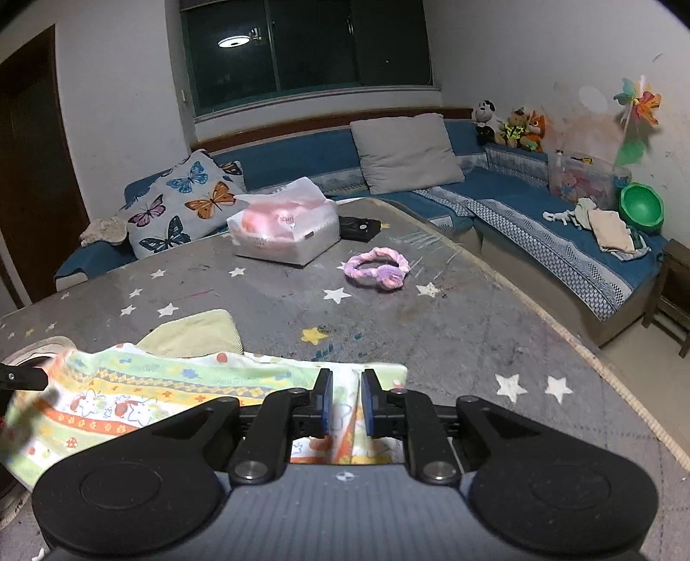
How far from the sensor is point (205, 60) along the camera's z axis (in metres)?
1.778

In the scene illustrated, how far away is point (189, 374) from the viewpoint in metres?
0.208

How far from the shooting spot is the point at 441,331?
24.7 centimetres

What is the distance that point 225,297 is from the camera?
0.332m

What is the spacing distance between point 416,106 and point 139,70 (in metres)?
2.124

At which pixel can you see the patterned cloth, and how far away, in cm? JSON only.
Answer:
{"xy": [173, 389], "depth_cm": 19.5}

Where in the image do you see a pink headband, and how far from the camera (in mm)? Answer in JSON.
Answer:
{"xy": [380, 268], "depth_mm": 296}

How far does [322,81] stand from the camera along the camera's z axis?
2.174 meters

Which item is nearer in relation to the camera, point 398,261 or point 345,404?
point 345,404

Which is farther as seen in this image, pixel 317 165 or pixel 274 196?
pixel 317 165

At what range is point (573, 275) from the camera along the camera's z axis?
0.884 meters

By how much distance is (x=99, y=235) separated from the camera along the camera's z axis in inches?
45.52

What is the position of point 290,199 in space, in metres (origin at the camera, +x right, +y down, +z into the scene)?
(-0.062, -0.116, 0.360)

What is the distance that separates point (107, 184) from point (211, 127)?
0.833m

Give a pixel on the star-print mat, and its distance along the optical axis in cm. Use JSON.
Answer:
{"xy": [431, 328], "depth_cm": 25.2}

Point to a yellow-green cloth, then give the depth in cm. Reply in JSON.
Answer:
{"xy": [194, 332], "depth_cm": 25.4}

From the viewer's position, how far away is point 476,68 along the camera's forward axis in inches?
70.27

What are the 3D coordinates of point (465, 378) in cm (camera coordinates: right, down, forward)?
(8.3, 5.4, 20.4)

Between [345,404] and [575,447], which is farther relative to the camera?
[345,404]

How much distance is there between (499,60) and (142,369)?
2466 millimetres

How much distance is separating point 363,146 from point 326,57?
1.197 m
